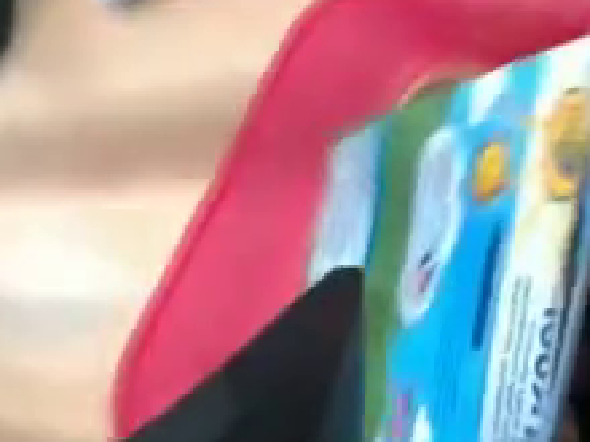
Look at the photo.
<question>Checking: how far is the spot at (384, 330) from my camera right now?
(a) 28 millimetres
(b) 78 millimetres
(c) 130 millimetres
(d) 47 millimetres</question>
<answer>c</answer>
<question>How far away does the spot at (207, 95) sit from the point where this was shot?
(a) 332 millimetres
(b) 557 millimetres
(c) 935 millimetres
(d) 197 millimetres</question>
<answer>a</answer>
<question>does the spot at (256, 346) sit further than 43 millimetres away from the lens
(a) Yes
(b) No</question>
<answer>a</answer>
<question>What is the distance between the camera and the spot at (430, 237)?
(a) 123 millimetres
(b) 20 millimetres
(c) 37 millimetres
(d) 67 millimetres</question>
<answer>a</answer>
